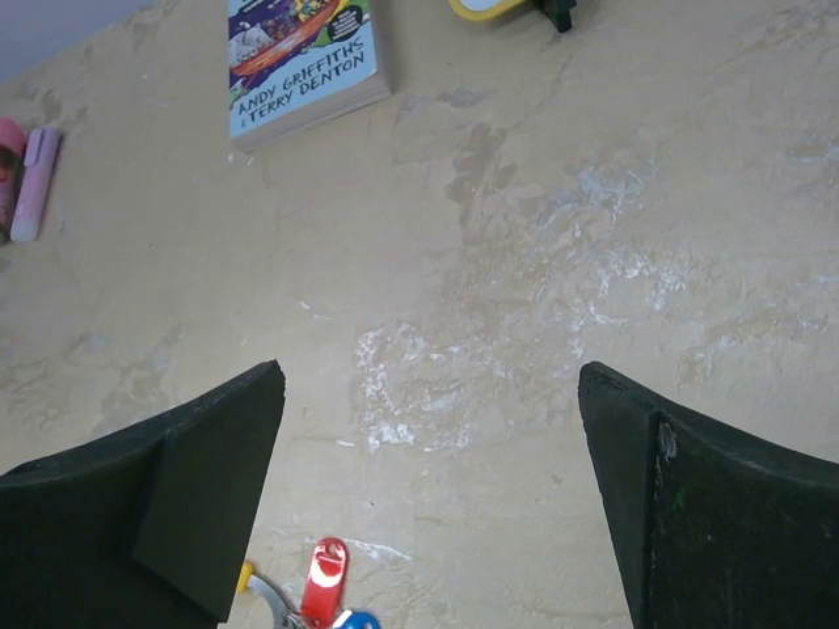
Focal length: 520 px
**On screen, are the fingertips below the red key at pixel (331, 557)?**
No

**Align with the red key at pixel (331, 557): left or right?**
Left

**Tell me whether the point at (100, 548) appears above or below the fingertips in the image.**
Below

